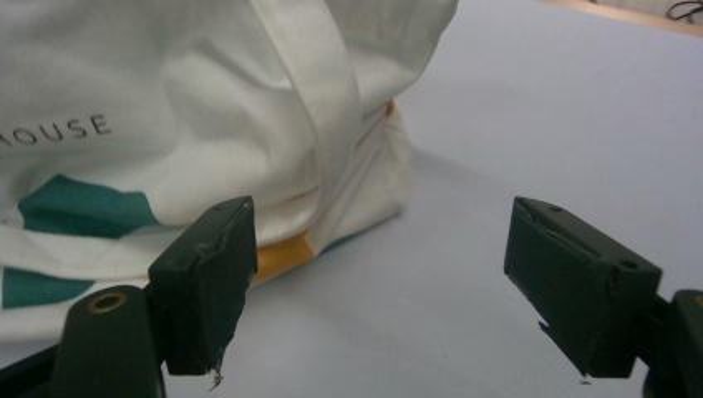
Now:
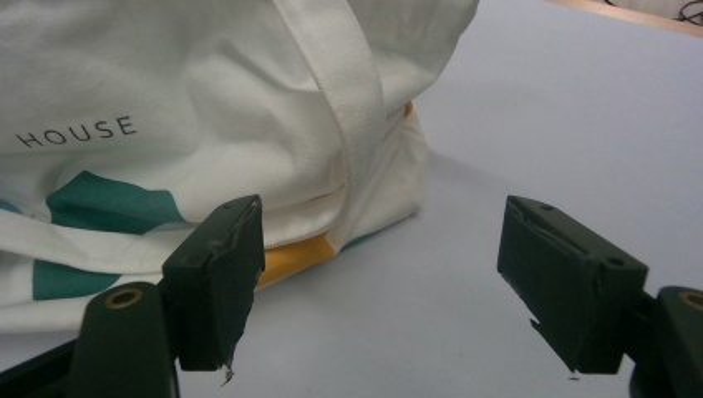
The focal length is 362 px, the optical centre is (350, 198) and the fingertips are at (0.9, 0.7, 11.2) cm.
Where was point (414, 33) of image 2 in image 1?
[394, 30]
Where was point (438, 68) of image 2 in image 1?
[420, 67]
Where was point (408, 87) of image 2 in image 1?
[389, 85]
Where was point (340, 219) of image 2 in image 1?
[317, 219]
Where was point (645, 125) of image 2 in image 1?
[637, 122]
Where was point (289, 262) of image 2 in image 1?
[267, 264]
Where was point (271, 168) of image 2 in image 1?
[246, 167]
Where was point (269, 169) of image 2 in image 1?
[244, 169]
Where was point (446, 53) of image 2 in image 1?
[428, 52]
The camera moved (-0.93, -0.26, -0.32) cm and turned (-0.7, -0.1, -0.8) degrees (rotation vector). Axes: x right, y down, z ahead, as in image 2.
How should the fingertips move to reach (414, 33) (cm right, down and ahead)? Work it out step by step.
Match in image 1: (394, 30)
Lens distortion: small
Corrected for the turn = (394, 30) rotated by (0.7, 0.1, 0.8) degrees = (397, 25)
Parallax in x = 397 - 414 = -17 px
Pixels from centre = 397 - 350 = 47 px
Depth = (focal length * move right - pixels from centre * move ahead) / parallax = (362 * (-0.93) - 47 * (-0.32)) / (-17) = (-336.66 - (-15.04)) / (-17) = -321.62 / (-17) = 18.9 cm
Right of the camera = (x - centre x) * depth / focal length = (414 - 350) * 18.9 / 362 = 3.3 cm
Down from the camera = (y - centre y) * depth / focal length = (33 - 198) * 18.9 / 362 = -8.6 cm
From the fingertips = (right, down, depth) - fingertips = (3.3, -8.6, 18.9) - (0.9, 0.7, 11.2) = (2.4, -9.3, 7.7) cm
Would the fingertips close on that exact spot? no
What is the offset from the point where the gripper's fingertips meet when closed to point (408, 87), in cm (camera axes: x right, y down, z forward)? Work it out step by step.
Match in image 1: (389, 85)
Lens distortion: small
Corrected for the turn = (389, 85) rotated by (0.7, 0.1, 0.8) degrees = (391, 81)
Parallax in x = 391 - 408 = -17 px
Pixels from centre = 391 - 350 = 41 px
Depth = (focal length * move right - pixels from centre * move ahead) / parallax = (362 * (-0.93) - 41 * (-0.32)) / (-17) = (-336.66 - (-13.12)) / (-17) = -323.54 / (-17) = 19.0 cm
Right of the camera = (x - centre x) * depth / focal length = (408 - 350) * 19.0 / 362 = 3.0 cm
Down from the camera = (y - centre y) * depth / focal length = (87 - 198) * 19.0 / 362 = -5.8 cm
From the fingertips = (right, down, depth) - fingertips = (3.0, -5.8, 19.0) - (0.9, 0.7, 11.2) = (2.1, -6.5, 7.8) cm
Would the fingertips close on that exact spot? no
